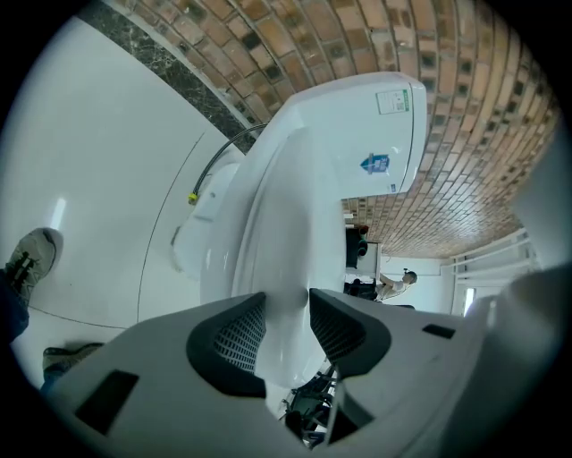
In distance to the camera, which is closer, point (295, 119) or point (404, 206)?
point (295, 119)

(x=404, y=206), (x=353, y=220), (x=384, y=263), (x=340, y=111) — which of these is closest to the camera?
(x=340, y=111)

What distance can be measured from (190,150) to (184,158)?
0.137ft

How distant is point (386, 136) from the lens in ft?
0.74

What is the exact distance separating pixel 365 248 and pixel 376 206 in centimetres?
63.1

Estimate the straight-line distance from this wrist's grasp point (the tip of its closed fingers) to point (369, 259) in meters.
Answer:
2.00

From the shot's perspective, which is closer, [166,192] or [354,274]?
[166,192]

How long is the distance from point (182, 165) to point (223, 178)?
161 millimetres

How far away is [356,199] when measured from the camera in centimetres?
84.2

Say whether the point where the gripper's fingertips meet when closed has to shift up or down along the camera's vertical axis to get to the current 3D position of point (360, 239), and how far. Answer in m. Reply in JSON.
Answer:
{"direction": "down", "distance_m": 0.101}

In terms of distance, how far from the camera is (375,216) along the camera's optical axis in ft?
3.25

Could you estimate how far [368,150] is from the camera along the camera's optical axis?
27.1 cm

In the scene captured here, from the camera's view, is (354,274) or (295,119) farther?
(354,274)

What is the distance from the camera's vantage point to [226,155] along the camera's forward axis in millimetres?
524

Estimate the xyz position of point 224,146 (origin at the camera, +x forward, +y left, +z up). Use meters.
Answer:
(0.477, 0.257, 0.322)

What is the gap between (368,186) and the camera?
0.38 m

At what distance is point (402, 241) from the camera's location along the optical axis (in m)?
1.40

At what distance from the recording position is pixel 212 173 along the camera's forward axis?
480 millimetres

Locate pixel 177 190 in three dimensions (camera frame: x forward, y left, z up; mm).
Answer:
(375, 373, 118)

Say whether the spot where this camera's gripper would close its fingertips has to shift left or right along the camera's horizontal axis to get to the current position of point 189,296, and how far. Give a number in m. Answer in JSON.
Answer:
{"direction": "left", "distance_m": 0.372}

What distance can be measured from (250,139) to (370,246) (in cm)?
194.9

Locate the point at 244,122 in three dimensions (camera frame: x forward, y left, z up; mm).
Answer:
(450, 173, 408)

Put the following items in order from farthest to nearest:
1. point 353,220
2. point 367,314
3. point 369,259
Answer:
point 369,259, point 353,220, point 367,314

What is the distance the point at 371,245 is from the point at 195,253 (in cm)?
203.6

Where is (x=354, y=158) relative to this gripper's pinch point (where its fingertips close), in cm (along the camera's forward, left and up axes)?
(19.3, -16.2, 22.2)

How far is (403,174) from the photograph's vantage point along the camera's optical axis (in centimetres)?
29.9

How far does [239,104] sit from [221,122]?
120 millimetres
